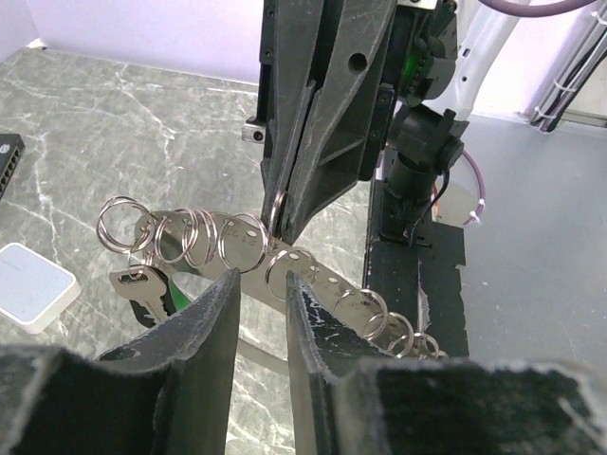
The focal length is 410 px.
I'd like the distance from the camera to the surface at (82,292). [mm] ~444 mm
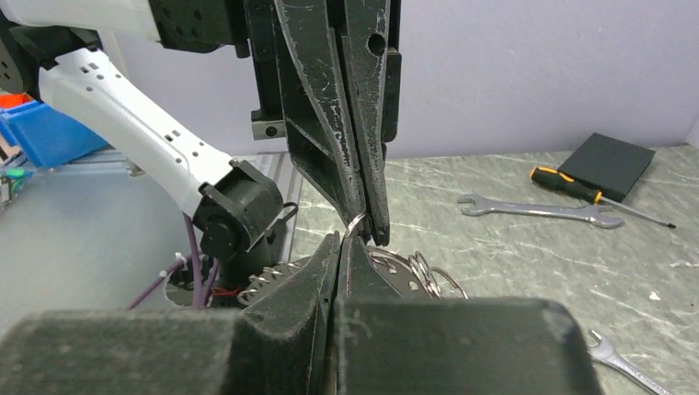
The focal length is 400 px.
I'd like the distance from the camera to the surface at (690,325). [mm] ~417 mm
